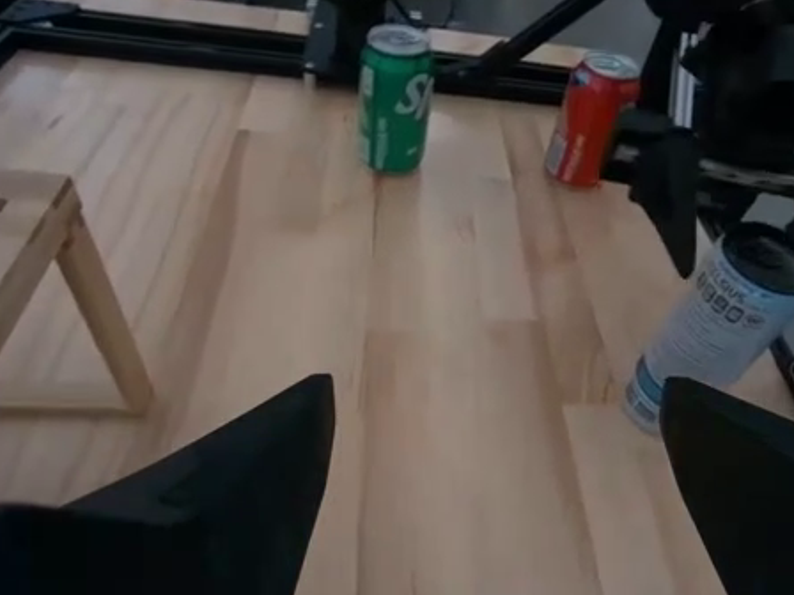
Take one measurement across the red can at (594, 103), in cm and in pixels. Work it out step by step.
Real size ≈ 12.8 cm
Opposite edges: (561, 181), (616, 55)
Size in the image = √((616 − 561)² + (181 − 55)²) = 137 px
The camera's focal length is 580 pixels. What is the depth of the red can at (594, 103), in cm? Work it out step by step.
Distance = focal length × real size ÷ size in the image = 580 × 12.8 ÷ 137 = 54.2 cm
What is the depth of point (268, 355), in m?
0.403
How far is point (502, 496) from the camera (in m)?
0.359
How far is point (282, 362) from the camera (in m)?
0.400
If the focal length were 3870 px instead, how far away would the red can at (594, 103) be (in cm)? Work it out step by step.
Distance = focal length × real size ÷ size in the image = 3870 × 12.8 ÷ 137 = 361.6 cm
